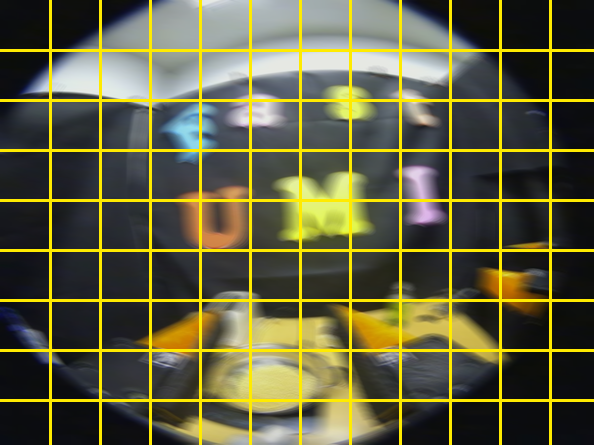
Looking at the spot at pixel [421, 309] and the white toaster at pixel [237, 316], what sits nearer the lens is the white toaster at pixel [237, 316].
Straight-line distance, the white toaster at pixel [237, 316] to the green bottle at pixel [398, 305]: 20.4 inches.
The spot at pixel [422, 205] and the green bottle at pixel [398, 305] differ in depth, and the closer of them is the green bottle at pixel [398, 305].
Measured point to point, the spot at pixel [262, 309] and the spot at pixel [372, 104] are 46.1 inches apart.
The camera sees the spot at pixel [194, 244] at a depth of 31.6 inches.
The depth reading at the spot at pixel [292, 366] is 15.3 inches.
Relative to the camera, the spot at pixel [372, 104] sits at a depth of 27.5 inches.
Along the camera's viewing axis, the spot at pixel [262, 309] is 31.7 inches out.
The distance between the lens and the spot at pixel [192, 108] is 29.4 inches.
